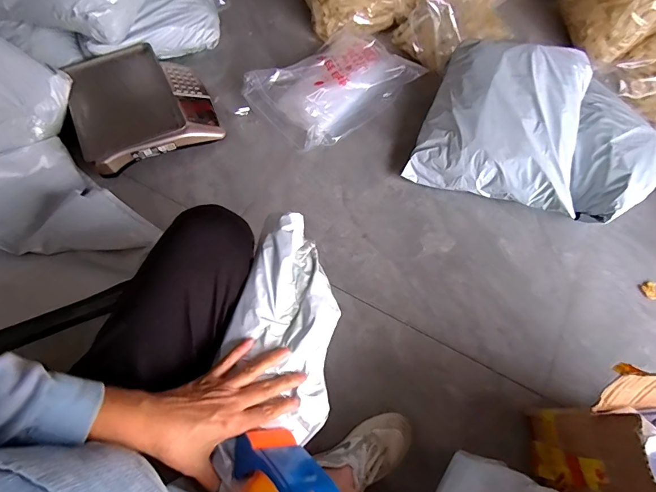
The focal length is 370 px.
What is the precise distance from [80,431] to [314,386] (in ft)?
0.784

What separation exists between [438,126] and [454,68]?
0.537ft

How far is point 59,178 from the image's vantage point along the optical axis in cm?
89.6

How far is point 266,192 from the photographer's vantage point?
94.2 cm

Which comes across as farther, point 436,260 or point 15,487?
point 436,260

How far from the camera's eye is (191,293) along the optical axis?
41.9 centimetres

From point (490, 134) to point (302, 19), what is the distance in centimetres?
83.0

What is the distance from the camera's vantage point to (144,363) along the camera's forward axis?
41.1 centimetres

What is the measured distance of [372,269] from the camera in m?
0.873

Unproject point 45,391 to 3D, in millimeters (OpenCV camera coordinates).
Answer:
(-237, 122, 312)

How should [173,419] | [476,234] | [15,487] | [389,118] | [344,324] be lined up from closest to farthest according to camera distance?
[15,487] → [173,419] → [344,324] → [476,234] → [389,118]

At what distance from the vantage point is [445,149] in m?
0.917

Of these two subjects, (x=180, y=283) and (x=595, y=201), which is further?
(x=595, y=201)

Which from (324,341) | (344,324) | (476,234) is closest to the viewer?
(324,341)

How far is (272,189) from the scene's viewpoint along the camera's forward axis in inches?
37.18

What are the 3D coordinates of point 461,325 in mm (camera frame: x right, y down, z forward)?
(303, 181, 842)

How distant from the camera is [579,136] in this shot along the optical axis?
0.927 m

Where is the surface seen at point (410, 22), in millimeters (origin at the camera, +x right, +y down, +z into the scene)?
(238, -644, 1071)

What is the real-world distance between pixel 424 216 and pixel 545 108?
1.213ft

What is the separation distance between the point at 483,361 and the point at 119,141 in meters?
1.010

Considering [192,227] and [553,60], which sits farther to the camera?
[553,60]

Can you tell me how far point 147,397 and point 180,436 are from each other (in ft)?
0.166

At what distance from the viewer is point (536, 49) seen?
35.36 inches
